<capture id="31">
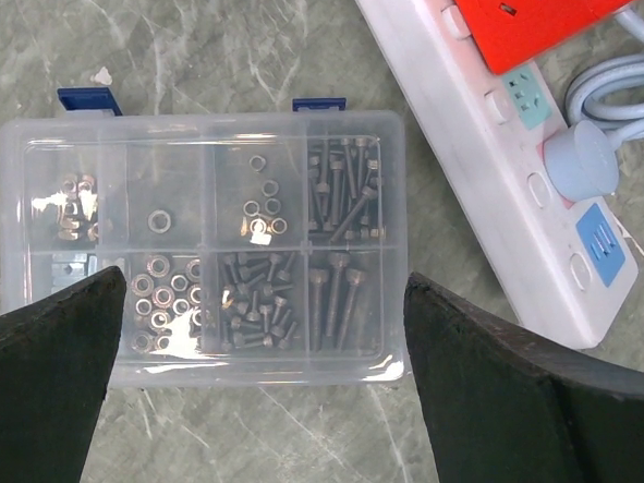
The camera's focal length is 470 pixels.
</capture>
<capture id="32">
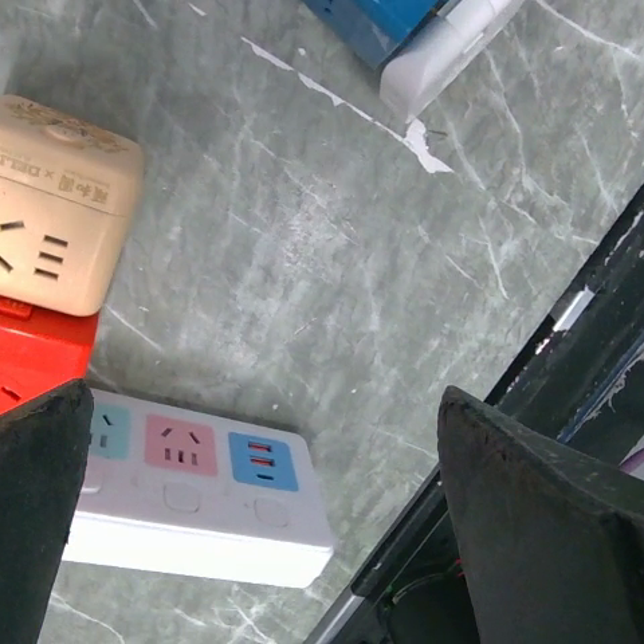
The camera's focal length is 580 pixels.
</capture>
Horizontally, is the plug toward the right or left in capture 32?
Left.
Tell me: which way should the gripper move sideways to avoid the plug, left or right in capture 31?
Left.
